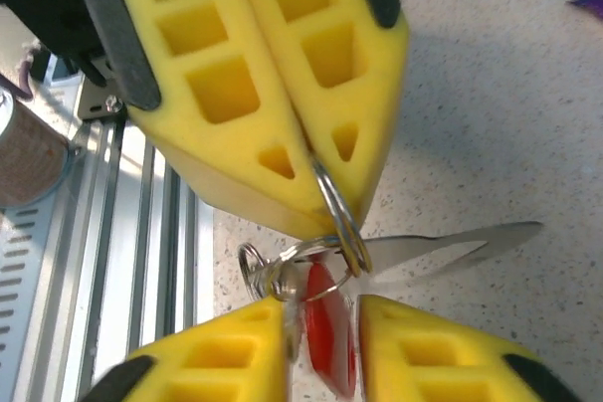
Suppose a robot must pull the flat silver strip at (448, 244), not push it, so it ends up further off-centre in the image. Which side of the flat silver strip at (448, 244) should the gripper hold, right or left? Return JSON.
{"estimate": "right"}
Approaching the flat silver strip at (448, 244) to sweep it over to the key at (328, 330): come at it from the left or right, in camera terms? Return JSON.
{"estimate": "right"}
